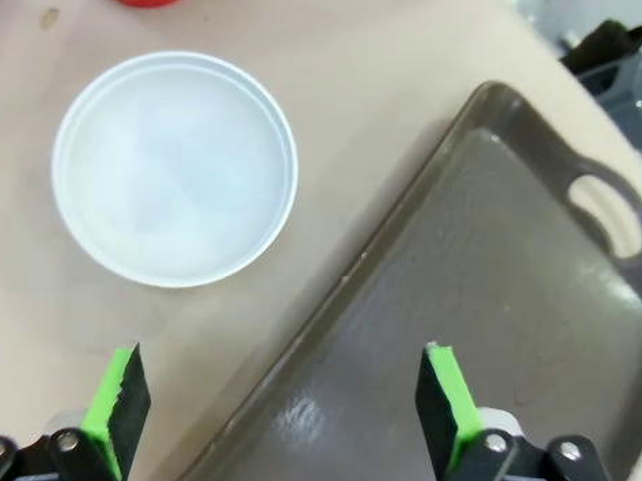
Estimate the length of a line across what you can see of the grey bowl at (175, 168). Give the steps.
Actual size ≈ 11.5 cm
Edges: (51, 169), (297, 169)
Size in the image = 297 − 51 = 246 px
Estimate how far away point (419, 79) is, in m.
0.31
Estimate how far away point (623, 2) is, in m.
1.59
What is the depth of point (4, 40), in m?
0.26
